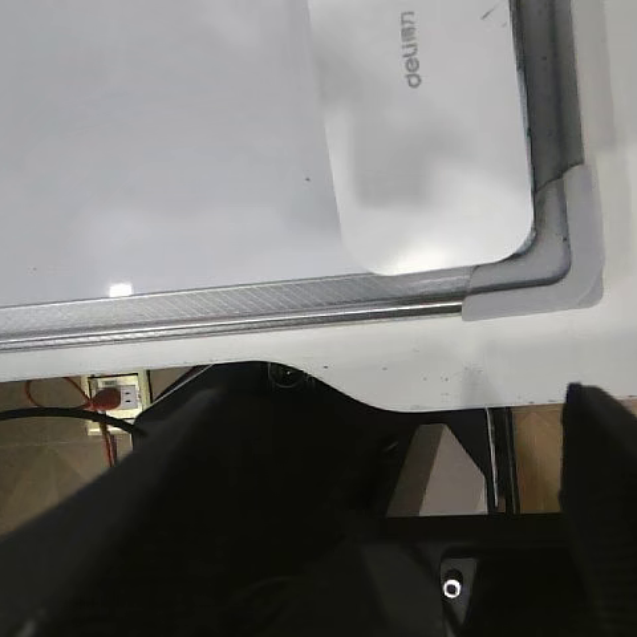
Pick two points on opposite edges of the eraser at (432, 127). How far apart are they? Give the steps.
Physical size ≈ 6.1 cm
Opposite edges: (327, 141), (525, 115)
Size in the image = √((525 - 327)² + (141 - 115)²) = 200 px
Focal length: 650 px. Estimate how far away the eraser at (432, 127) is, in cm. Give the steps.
Distance = focal length · physical size / size in the image = 650 · 6.1 / 200 = 19.8 cm
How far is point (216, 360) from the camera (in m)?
0.26
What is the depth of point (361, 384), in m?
0.25
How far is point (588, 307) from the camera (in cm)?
22.1
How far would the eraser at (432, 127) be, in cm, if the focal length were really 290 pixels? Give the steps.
Distance = focal length · physical size / size in the image = 290 · 6.1 / 200 = 8.8 cm
